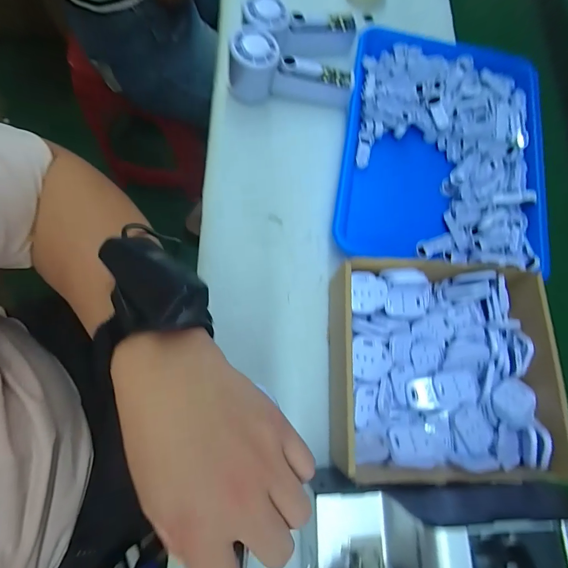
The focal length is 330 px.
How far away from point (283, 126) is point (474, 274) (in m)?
0.282

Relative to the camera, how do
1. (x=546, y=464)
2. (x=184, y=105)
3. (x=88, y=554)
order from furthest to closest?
(x=184, y=105) > (x=88, y=554) > (x=546, y=464)

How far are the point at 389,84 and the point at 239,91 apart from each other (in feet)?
0.629

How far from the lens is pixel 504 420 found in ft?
1.008

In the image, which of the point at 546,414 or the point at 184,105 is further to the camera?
the point at 184,105

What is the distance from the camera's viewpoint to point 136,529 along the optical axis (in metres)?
0.376

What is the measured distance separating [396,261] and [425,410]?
14.7 centimetres

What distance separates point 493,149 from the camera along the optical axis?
408 mm

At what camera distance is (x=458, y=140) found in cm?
41.8

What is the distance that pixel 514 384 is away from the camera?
0.321 meters

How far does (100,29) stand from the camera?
58.8 cm

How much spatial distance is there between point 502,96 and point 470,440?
44.9cm

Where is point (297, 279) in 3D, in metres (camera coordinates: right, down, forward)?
(0.015, -0.005, 0.371)

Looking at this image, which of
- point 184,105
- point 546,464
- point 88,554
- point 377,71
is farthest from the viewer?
point 184,105

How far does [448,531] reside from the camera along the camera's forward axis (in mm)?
193

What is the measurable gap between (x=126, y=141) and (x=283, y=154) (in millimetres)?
772

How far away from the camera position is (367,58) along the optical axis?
1.374 feet

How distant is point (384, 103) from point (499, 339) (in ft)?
1.017

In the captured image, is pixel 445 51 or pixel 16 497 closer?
pixel 16 497

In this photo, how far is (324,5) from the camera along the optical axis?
576 millimetres

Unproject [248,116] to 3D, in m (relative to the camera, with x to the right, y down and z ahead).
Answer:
(-0.046, -0.214, 0.423)

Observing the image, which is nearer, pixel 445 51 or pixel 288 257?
pixel 288 257

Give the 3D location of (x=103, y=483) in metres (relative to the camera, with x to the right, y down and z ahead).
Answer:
(-0.188, 0.208, 0.345)
